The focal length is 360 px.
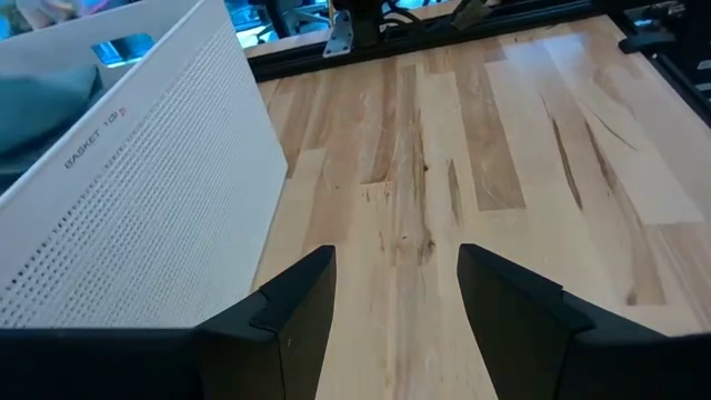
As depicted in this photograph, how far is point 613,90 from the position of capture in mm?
449

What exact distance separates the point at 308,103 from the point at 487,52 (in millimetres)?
307

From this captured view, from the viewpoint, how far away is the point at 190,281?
27.8 cm

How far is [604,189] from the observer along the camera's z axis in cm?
35.3

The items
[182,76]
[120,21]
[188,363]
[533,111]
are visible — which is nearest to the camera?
[188,363]

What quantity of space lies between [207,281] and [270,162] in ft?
0.591

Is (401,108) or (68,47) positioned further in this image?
(401,108)

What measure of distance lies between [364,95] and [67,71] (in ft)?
1.270

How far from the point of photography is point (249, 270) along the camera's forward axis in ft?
1.215

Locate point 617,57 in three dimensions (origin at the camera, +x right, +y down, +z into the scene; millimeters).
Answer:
(360, -206, 495)

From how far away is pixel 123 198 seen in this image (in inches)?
8.58

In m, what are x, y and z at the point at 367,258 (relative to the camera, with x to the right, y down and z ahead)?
(0.009, 0.054, 0.367)

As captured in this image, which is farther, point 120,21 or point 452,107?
point 452,107

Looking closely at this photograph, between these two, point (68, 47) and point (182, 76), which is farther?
point (68, 47)

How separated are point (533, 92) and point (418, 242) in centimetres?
28.7

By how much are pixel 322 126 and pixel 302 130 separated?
32 mm

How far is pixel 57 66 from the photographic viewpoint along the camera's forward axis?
402 millimetres

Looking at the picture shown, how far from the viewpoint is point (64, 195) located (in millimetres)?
181

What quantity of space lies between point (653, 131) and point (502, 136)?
154 millimetres

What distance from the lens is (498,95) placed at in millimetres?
501

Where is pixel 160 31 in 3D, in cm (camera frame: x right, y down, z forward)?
(-20.7, -18.2, 37.3)

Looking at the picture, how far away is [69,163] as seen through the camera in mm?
184

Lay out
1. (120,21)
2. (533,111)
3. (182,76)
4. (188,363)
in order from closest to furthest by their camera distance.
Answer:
(188,363)
(182,76)
(120,21)
(533,111)
